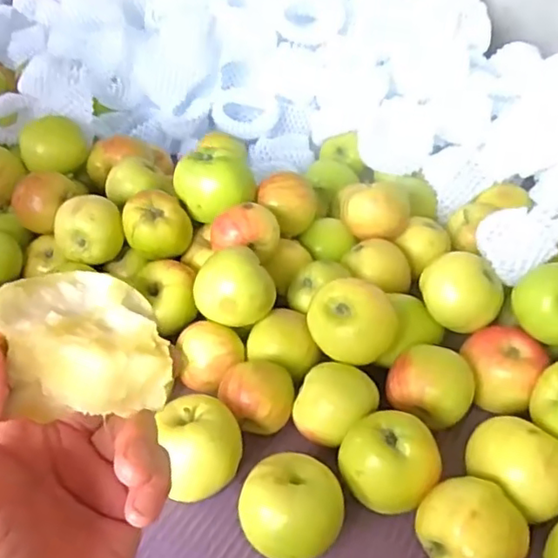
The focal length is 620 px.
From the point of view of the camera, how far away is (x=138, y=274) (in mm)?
536

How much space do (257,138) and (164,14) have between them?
0.854 ft

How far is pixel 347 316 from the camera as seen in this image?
0.45m

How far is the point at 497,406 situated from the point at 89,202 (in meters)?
0.37

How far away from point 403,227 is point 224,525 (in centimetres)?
31.1

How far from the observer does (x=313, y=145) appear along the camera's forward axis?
75.2 cm

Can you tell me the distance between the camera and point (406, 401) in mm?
452

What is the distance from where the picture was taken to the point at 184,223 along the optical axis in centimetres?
54.9

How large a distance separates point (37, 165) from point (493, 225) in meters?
0.44

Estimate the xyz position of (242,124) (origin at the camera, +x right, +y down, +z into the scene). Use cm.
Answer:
(-4.4, -18.3, 73.0)

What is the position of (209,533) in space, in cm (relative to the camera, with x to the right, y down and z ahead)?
(-4.8, 17.3, 41.5)

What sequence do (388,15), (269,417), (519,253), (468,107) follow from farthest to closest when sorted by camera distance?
(388,15) → (468,107) → (519,253) → (269,417)

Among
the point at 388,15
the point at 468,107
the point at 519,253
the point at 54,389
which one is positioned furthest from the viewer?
the point at 388,15

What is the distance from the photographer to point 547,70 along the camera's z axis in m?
0.64

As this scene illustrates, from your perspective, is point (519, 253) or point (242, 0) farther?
point (242, 0)

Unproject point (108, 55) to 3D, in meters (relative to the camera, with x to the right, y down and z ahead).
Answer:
(-0.199, -0.261, 0.710)

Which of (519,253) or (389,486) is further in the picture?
(519,253)

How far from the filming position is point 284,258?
557mm

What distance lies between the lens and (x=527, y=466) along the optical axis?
1.315ft

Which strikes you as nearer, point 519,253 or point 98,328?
point 98,328

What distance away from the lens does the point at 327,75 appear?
2.428ft

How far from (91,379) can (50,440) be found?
0.178ft

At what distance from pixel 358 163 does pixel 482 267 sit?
253 mm
